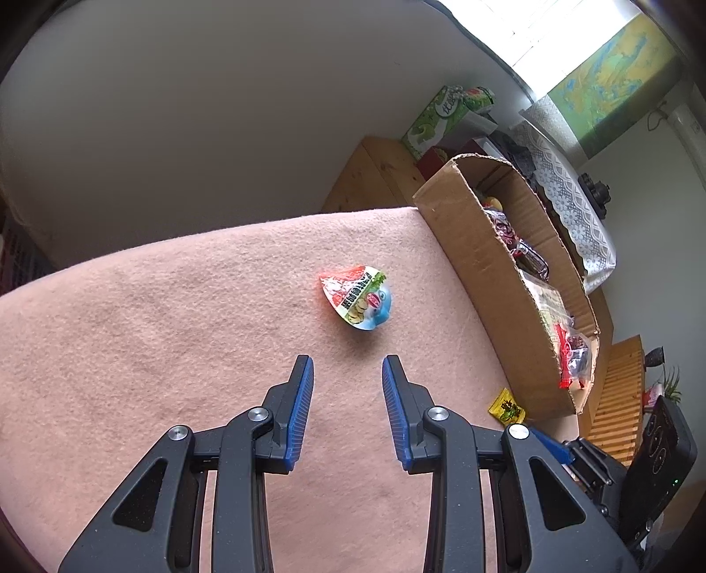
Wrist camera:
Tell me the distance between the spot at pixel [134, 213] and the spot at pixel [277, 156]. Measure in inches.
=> ~16.7 in
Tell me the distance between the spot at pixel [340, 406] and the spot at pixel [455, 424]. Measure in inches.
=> ~3.5 in
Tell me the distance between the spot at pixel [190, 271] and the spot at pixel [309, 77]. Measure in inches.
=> ~20.9 in
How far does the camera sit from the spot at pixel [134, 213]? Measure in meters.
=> ~0.535 m
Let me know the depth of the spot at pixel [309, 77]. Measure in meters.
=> ~0.434 m
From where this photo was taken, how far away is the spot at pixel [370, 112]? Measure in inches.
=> ~23.7 in
